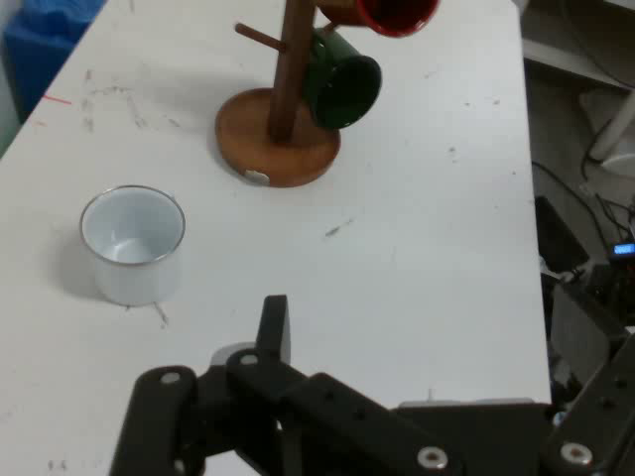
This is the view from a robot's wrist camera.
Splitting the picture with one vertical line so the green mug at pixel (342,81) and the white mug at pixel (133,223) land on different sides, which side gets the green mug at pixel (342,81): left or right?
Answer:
Right.
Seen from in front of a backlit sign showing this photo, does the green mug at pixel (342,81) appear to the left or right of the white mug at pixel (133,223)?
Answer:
Right.
